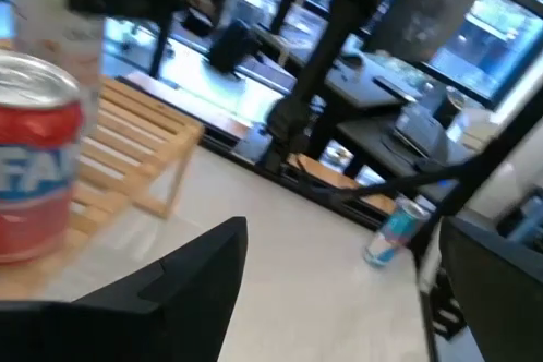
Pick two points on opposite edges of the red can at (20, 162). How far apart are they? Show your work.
Physical size ≈ 12.5 cm
Edge pixels: (20, 55), (20, 261)
Size in pixels = 261 - 55 = 206 px
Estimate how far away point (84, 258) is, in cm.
42.8
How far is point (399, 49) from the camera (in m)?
1.042
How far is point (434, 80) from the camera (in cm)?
350.1
